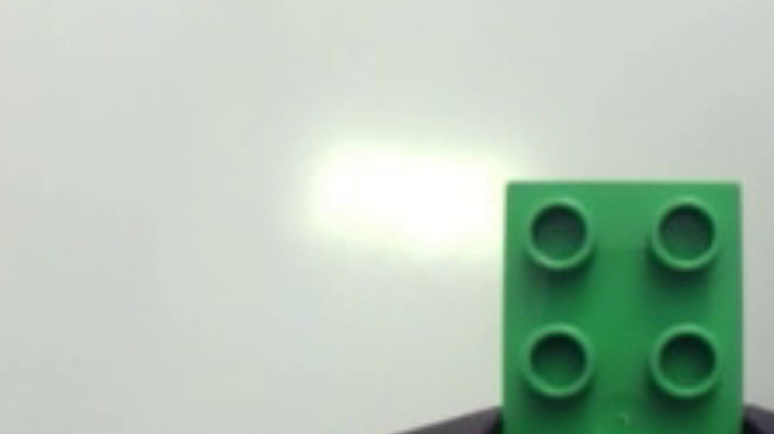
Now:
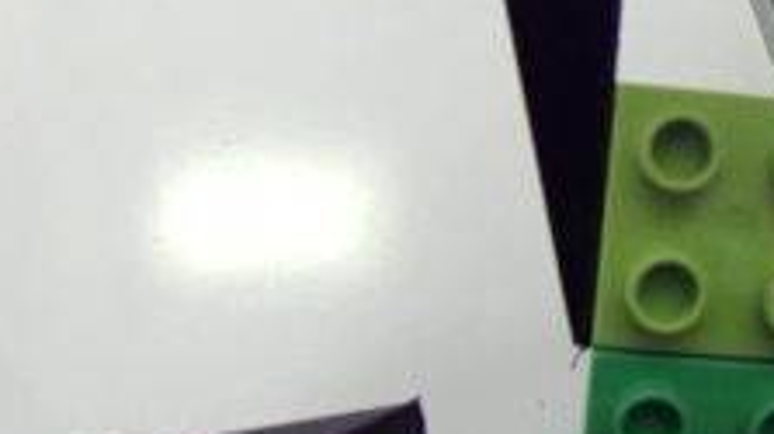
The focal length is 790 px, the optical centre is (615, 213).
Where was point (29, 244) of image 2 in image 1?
[301, 100]
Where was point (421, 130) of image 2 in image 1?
[700, 64]
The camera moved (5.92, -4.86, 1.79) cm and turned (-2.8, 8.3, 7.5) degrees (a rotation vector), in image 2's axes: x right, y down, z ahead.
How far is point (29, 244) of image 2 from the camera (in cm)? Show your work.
In image 1: (301, 100)
Lens distortion: too large to triangulate
Depth by eye: about 23.9 cm
